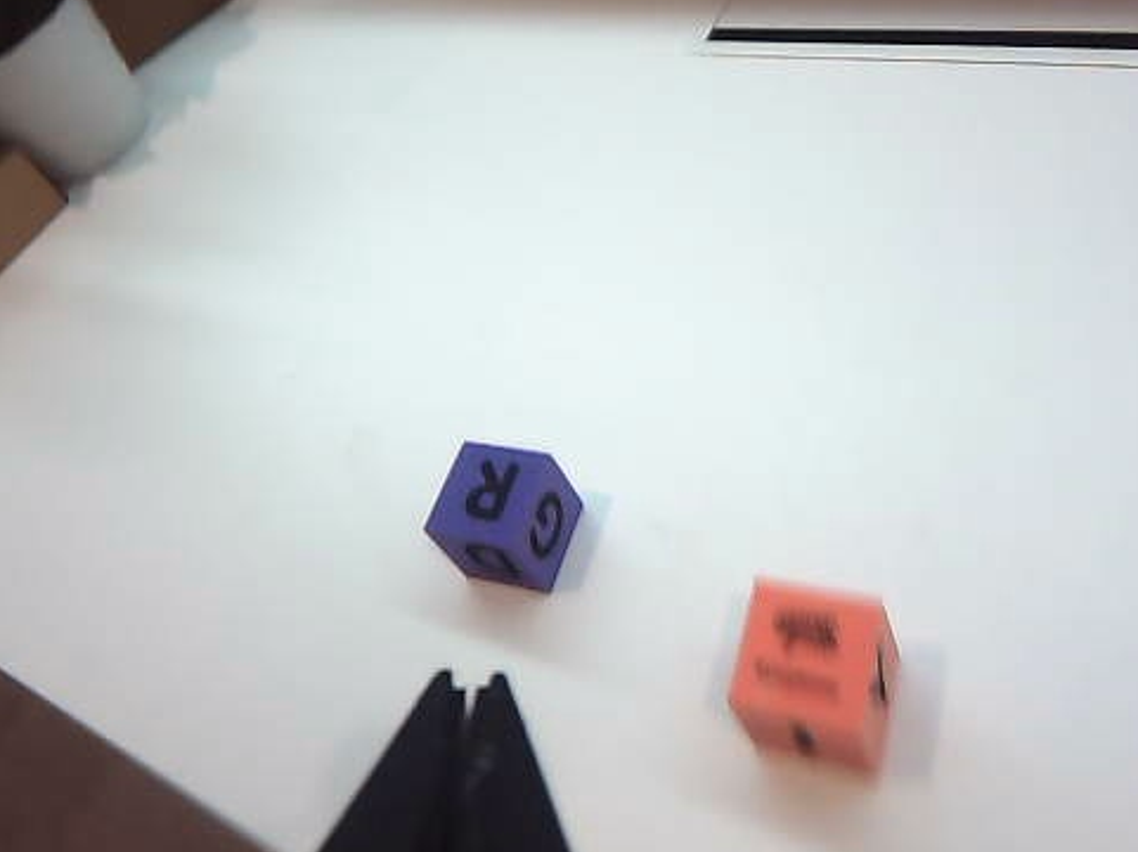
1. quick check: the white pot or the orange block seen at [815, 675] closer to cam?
The orange block
